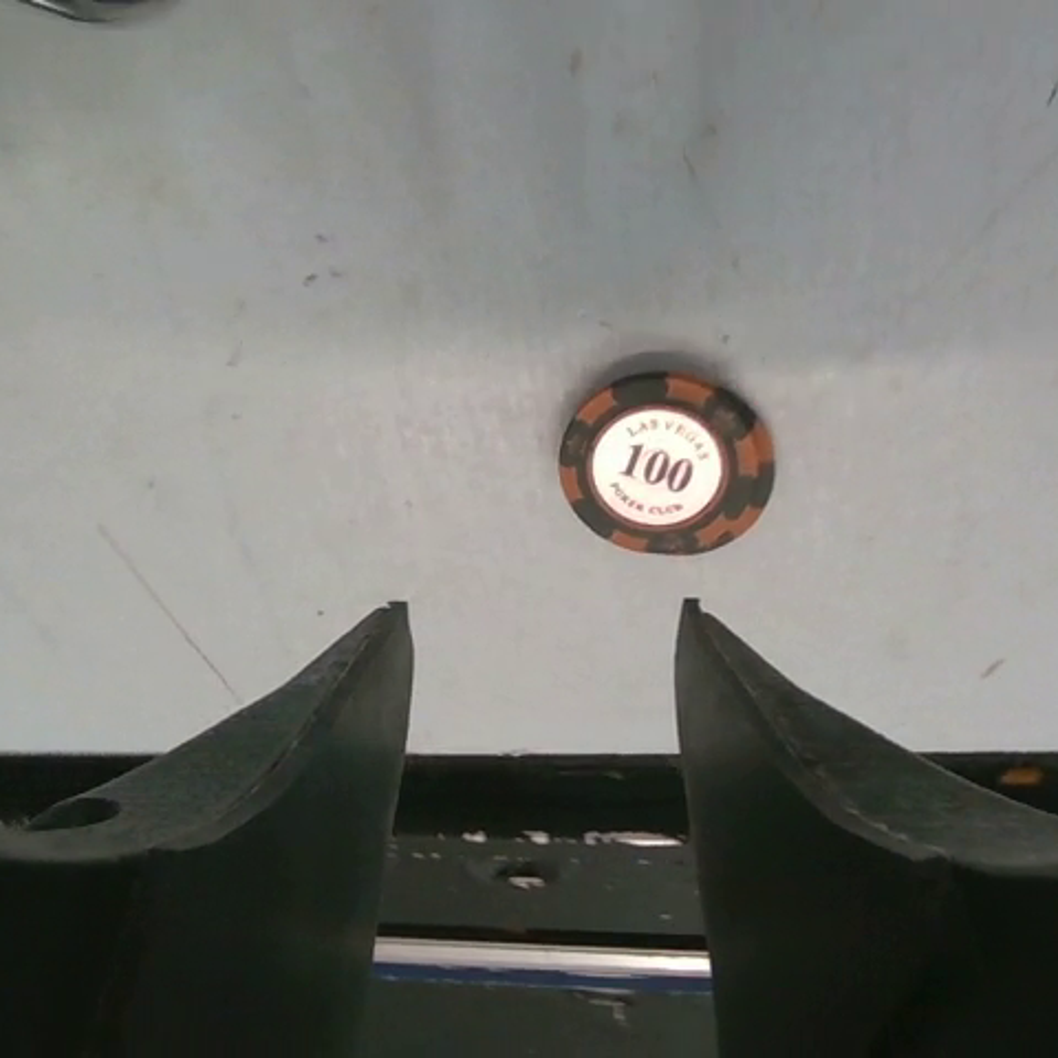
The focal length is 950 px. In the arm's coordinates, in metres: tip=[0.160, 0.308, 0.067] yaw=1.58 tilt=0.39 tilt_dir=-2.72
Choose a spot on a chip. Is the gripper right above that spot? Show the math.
Chip: at (668, 452)
Spot straight below the gripper: (584, 478)
Offset right in the image ≈ 0.017 m
Offset up in the image ≈ 0.007 m
Image right, in the arm's axes = (cos(yaw), sin(yaw)) = (cos(1.58), sin(1.58)) = (-0.009, 1.000)
Image up, in the arm's axes = (-sin(yaw), cos(yaw)) = (-1.000, -0.009)
Move = offset right * image right + offset up * image up = 0.017 * (-0.009, 1.000) + 0.007 * (-1.000, -0.009) = (-0.007, 0.017) m
Goal = tip + move = (0.160, 0.308) + (-0.007, 0.017) = (0.153, 0.325) m
Distance to move = sqrt((-0.007)^2 + 0.017^2) = 0.018 m
Lined up (within 0.02 m)? 0.018 < 0.02, so yes
